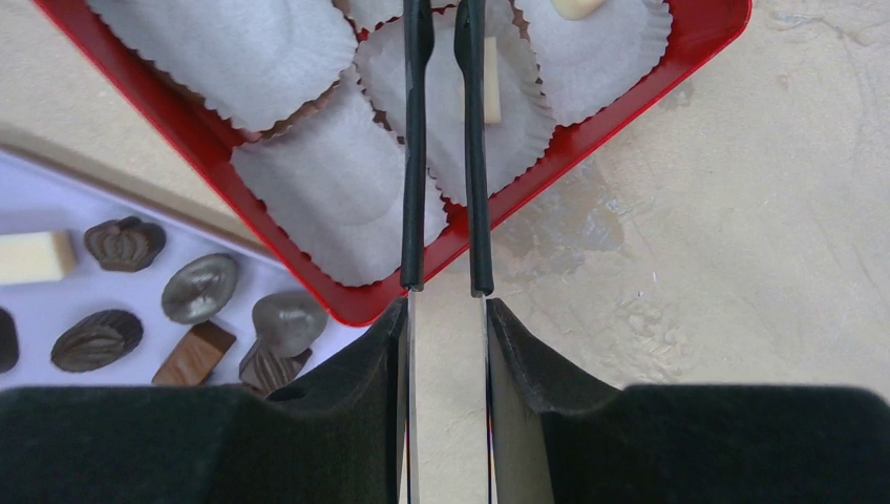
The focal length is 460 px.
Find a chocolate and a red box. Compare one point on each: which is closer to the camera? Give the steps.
Chocolate: pixel (103, 336), depth ≈ 20.2 cm
Red box: pixel (195, 133), depth ≈ 17.2 cm
Comparison: 17.2 < 20.2
Closer: red box
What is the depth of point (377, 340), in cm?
10.4
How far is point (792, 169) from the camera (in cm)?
26.4
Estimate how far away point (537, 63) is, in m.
0.197
